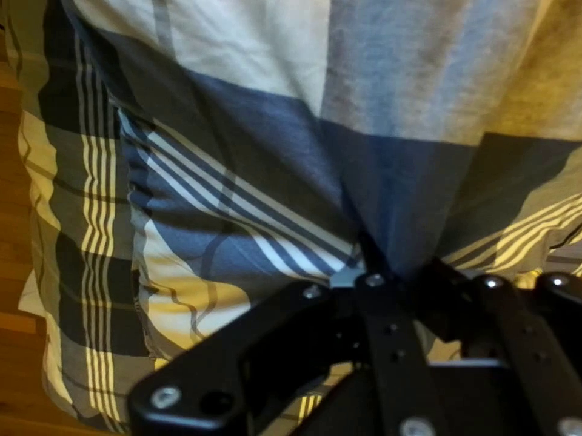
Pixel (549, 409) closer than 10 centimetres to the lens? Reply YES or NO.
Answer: YES.
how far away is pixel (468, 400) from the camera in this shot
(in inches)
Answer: 3.3 inches.
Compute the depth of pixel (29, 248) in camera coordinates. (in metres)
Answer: 1.332 metres.
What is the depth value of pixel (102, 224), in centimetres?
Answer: 57.0 centimetres.
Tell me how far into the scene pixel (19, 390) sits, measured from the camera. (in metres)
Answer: 1.547 metres.
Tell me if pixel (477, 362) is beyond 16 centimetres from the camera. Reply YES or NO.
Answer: NO.
